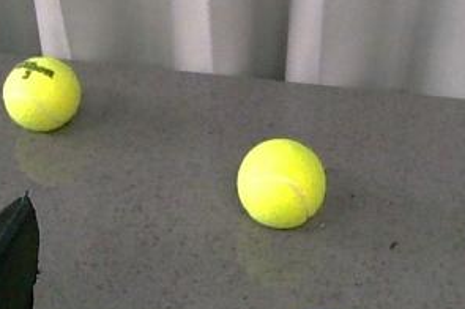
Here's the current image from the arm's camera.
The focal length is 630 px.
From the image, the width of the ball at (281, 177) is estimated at 6.6 cm.
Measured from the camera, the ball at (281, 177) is 45.4 cm away.
